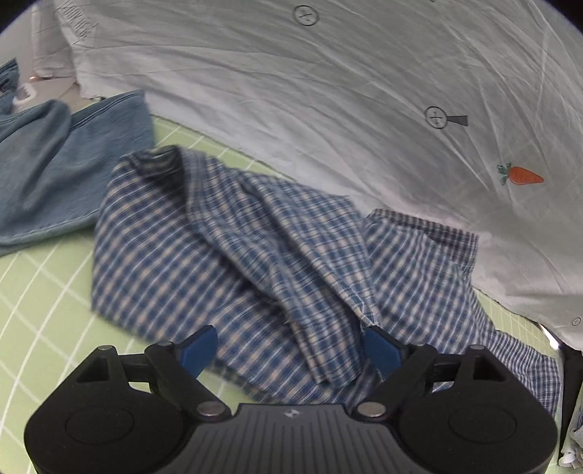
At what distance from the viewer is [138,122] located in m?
0.256

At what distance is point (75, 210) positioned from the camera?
18.4cm

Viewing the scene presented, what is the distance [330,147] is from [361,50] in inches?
5.34

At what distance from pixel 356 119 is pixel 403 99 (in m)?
0.066

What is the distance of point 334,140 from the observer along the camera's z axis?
0.321 m

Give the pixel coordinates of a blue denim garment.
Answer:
(55, 171)

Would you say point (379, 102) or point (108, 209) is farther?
point (379, 102)

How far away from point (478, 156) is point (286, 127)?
0.820ft

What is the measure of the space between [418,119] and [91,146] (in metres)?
0.381

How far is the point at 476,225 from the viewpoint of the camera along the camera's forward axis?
0.336m

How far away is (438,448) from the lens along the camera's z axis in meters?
0.042

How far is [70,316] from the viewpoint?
161 mm

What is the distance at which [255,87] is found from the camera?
297 mm

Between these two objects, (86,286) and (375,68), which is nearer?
(86,286)

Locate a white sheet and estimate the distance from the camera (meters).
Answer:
[328, 109], 0.299 meters

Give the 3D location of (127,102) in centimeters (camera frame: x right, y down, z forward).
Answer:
(-21.3, -21.3, 26.1)

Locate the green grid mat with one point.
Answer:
[40,299]

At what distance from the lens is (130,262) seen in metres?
0.166

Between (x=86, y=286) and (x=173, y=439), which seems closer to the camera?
(x=173, y=439)

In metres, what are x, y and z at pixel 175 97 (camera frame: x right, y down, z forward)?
(-0.163, -0.237, 0.305)
